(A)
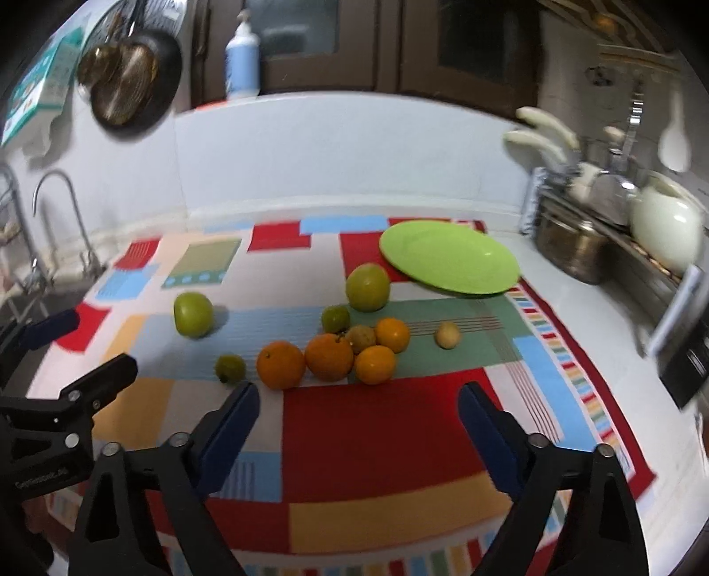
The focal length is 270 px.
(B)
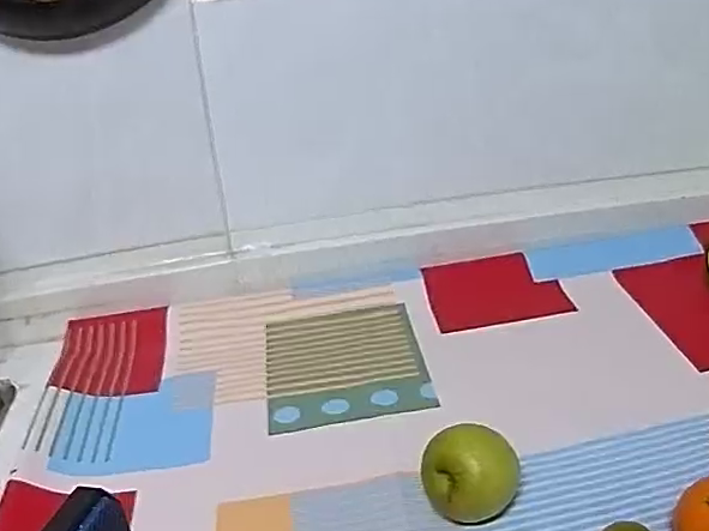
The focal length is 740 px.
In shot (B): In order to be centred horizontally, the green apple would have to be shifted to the left.
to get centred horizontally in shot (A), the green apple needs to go right.
